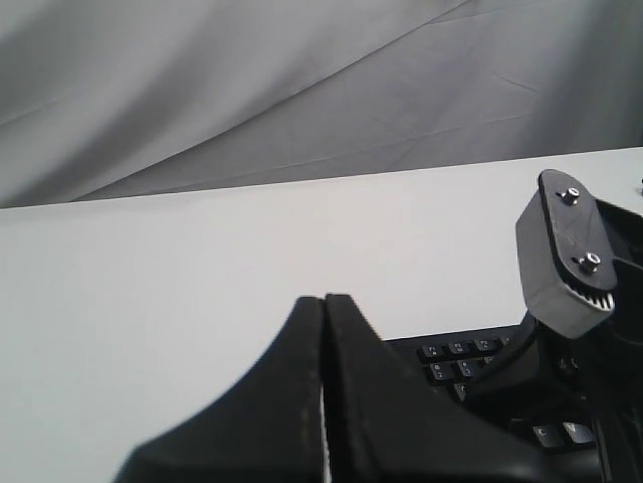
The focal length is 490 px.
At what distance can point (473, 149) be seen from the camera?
108.3 cm

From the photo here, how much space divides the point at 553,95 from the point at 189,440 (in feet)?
3.678

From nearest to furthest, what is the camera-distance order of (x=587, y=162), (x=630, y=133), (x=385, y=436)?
(x=385, y=436) < (x=587, y=162) < (x=630, y=133)

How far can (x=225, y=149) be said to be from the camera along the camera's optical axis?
1014 millimetres

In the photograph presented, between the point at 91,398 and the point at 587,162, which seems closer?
the point at 91,398

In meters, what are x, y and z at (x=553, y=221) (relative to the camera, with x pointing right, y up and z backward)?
(0.079, -0.001, -0.169)

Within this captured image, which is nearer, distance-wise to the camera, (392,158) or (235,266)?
(235,266)

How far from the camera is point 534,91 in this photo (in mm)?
1022

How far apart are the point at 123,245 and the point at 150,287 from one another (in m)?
0.088

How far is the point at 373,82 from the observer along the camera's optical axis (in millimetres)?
984

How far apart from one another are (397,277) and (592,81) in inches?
31.50

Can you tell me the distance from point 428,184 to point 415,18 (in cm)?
46.8

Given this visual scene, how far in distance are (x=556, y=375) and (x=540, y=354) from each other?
11 mm

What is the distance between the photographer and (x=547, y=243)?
0.541 ft

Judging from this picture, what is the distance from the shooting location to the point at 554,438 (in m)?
0.288

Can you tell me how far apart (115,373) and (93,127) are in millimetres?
684

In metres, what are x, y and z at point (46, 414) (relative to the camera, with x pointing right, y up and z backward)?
(-0.189, -0.135, -0.346)

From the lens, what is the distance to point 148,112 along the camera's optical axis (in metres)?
0.943

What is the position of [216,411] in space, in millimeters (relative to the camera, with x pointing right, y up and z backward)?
(-14, -27, -69)

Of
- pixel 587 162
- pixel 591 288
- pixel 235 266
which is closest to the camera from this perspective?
pixel 591 288

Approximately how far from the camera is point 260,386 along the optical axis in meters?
0.076

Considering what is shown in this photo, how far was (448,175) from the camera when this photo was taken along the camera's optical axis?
0.627 m

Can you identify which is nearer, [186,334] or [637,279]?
[637,279]
